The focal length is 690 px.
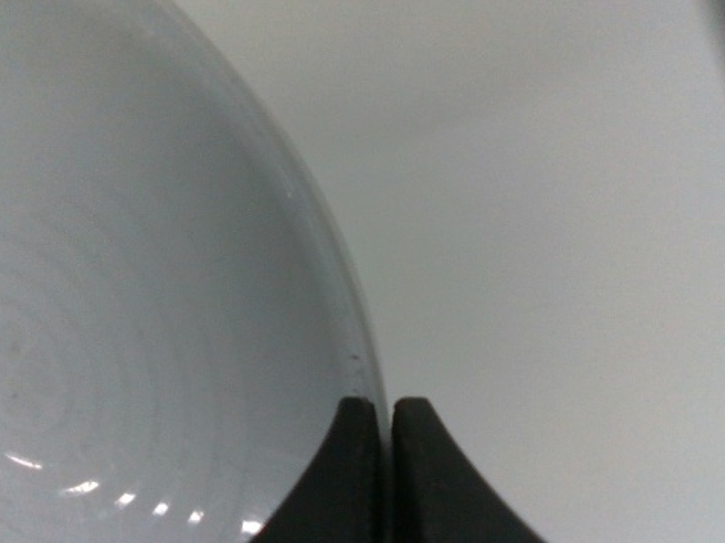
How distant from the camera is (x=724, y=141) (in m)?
0.255

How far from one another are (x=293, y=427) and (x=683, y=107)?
197 mm

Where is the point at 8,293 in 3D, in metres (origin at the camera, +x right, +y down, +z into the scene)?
(-0.073, 0.005, 0.141)

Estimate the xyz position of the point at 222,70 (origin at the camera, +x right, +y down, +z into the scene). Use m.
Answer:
(-0.053, -0.076, 0.262)

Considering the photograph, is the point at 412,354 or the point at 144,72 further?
the point at 412,354

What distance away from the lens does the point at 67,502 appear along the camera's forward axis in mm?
147

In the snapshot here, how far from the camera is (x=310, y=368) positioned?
0.137 meters

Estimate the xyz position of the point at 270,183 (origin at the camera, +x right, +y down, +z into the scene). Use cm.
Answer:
(-3.5, -3.3, 26.0)

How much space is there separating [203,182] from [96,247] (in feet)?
0.084

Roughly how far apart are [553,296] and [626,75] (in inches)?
3.36

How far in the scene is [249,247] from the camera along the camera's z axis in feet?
0.440

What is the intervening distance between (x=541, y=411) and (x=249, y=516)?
0.533 ft

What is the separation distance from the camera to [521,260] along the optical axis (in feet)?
0.876

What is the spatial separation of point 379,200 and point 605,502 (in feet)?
0.488

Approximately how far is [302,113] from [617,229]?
12.8cm

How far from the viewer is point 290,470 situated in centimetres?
13.9

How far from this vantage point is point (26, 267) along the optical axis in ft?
0.456

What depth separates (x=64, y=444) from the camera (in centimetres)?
14.6

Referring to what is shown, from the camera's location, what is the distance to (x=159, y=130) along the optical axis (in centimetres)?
13.1

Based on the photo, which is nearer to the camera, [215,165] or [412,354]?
[215,165]
